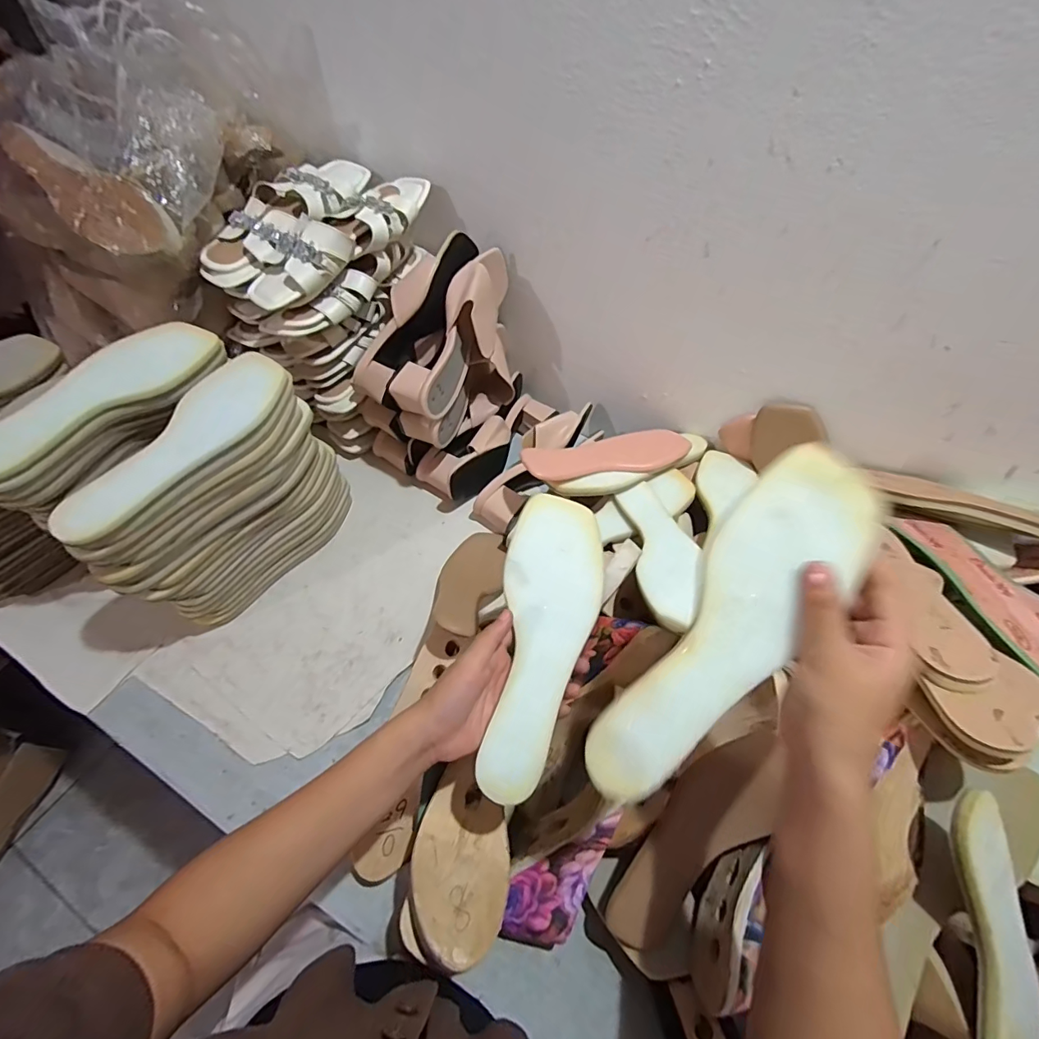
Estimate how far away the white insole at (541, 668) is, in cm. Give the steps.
Edges: (557, 496), (511, 807)
Real size ≈ 25.7 cm
Size in the image = sqrt((557 - 511)^2 + (807 - 496)^2) = 314 px
Focal length ≈ 480 px
Depth = focal length * real size / size in the image = 480 * 25.7 / 314 = 39.3 cm
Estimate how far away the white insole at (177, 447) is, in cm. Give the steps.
Edges: (48, 530), (283, 368)
Real size ≈ 26.3 cm
Size in the image = sqrt((283 - 48)^2 + (530 - 368)^2) = 285 px
Depth = focal length * real size / size in the image = 480 * 26.3 / 285 = 44.3 cm
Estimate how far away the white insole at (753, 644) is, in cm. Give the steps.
Edges: (861, 470), (597, 788)
Real size ≈ 25.4 cm
Size in the image = sqrt((861 - 597)^2 + (788 - 470)^2) = 413 px
Depth = focal length * real size / size in the image = 480 * 25.4 / 413 = 29.5 cm
